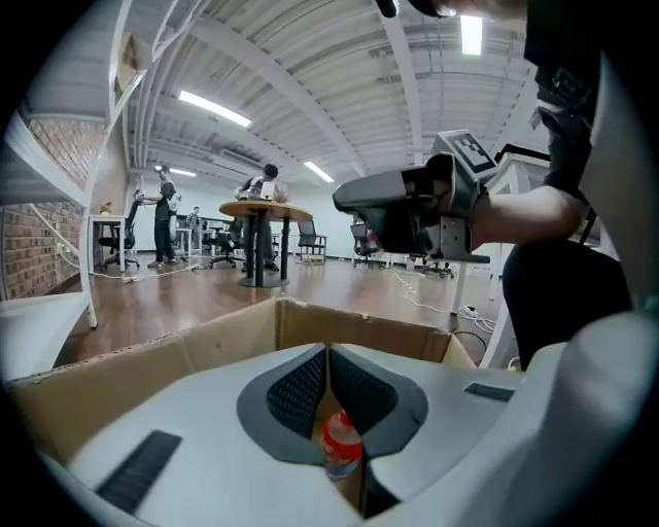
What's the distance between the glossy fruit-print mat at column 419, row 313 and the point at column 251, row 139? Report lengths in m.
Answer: I don't see a glossy fruit-print mat.
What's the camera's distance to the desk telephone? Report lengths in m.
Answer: I can't find the desk telephone in this picture.
In this image, is the point at column 205, row 202 over 3 m away from the camera?
Answer: yes
Is a round table in the frame?
Answer: yes
How far apart are the point at column 392, row 156 and the point at column 313, row 320 in real space, point to point? Report lengths in m.
Answer: 4.69 m
